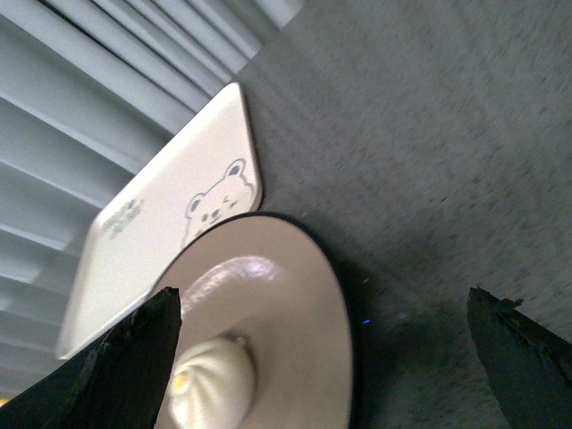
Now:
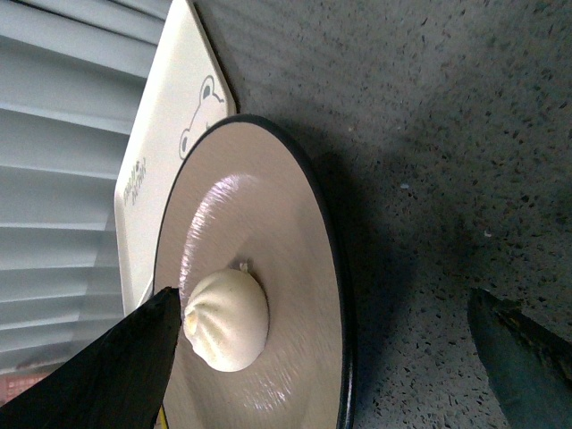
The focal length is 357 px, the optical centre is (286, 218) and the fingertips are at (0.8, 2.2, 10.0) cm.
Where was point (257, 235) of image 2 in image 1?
[261, 315]
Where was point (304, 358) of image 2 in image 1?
out of view
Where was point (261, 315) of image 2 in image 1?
[248, 391]
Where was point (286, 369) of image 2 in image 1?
out of view
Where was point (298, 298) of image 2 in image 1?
[293, 381]
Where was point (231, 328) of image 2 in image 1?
[220, 397]
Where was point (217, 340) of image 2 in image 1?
[204, 406]
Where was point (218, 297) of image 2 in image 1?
[215, 364]
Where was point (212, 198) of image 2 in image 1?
[220, 272]
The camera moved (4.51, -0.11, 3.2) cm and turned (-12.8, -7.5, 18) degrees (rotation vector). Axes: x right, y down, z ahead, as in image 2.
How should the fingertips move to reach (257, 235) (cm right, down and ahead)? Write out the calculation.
Match in image 1: (261, 315)
Lens distortion: small
Without the rotation = (261, 315) rotated by (12.8, 7.5, -18) degrees = (325, 230)
Shift in x = 325 - 257 = 68 px
Pixels from centre = 325 - 286 = 39 px
Depth = (focal length · move right - pixels from centre · move ahead) / shift = (357 · 4.51 - 39 · 3.2) / 68 = (1610.07 - 124.8) / 68 = 1485.27 / 68 = 21.8 cm
Right of the camera = (x - centre x) · depth / focal length = (257 - 286) · 21.8 / 357 = -1.8 cm
Down from the camera = (y - centre y) · depth / focal length = (235 - 218) · 21.8 / 357 = 1.0 cm
From the fingertips = (right, down, depth) - fingertips = (-1.8, 1.0, 21.8) - (0.8, 2.2, 10.0) = (-2.6, -1.2, 11.8) cm
Would the fingertips close on that exact spot? no
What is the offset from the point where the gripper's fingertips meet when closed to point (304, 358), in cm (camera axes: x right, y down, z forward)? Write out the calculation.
Match in image 1: out of view, so can't triangulate
Estimated depth ≈ 17.6 cm
Right of the camera = (x - centre x) · depth / focal length = (304 - 286) · 17.6 / 357 = 0.9 cm
Down from the camera = (y - centre y) · depth / focal length = (358 - 218) · 17.6 / 357 = 6.9 cm
From the fingertips = (right, down, depth) - fingertips = (0.9, 6.9, 17.6) - (0.8, 2.2, 10.0) = (0.1, 4.7, 7.6) cm
Would the fingertips close on that exact spot? no
